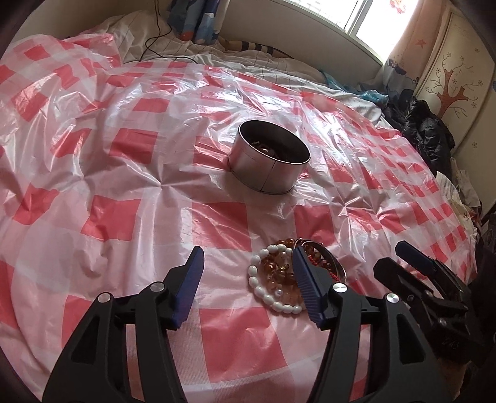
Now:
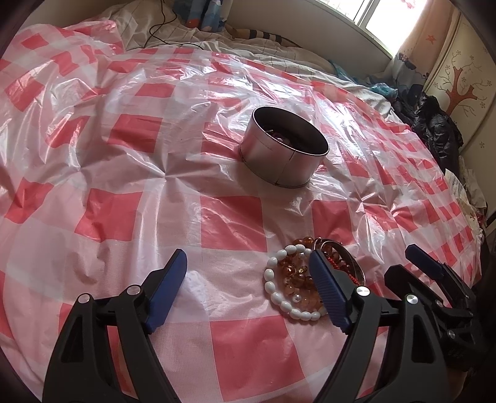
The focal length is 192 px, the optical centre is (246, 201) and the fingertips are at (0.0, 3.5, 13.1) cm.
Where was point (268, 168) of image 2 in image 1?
[253, 177]
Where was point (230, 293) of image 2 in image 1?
[217, 286]
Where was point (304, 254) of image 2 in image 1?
[285, 253]
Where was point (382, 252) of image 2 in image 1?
[364, 252]
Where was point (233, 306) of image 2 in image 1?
[219, 297]
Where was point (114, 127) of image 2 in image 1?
[115, 140]
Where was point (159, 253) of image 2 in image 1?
[156, 250]
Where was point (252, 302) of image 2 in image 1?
[237, 294]
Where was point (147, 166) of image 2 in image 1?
[145, 176]
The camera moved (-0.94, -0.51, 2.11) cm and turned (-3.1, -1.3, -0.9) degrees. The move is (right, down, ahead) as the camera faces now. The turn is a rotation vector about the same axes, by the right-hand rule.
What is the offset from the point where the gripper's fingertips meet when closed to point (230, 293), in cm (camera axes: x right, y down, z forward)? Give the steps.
Match in image 1: (217, 286)
Lens distortion: small
Corrected for the turn = (217, 286) rotated by (3.1, 1.3, 0.9) degrees = (221, 273)
Shift in y = 273 - 293 = -20 px
Pixels from centre = 273 - 201 = 72 px
Depth = (focal length * move down - pixels from centre * move ahead) / shift = (192 * (-0.51) - 72 * 2.11) / (-20) = (-97.92 - 151.92) / (-20) = -249.84 / (-20) = 12.5 cm
Right of the camera: about -1.1 cm
Down from the camera: about 6.5 cm
From the fingertips = (right, down, depth) - fingertips = (-1.1, 6.5, 12.5) - (0.0, 3.5, 13.1) = (-1.1, 3.0, -0.6) cm
Between the fingers? no
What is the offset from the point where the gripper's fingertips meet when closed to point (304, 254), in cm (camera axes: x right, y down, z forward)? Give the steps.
Match in image 1: (285, 253)
Lens distortion: too large to triangulate
Depth by eye: about 15.5 cm
Right of the camera: about 5.0 cm
Down from the camera: about 4.5 cm
From the fingertips = (right, down, depth) - fingertips = (5.0, 4.5, 15.5) - (0.0, 3.5, 13.1) = (5.0, 1.0, 2.4) cm
Between the fingers? no
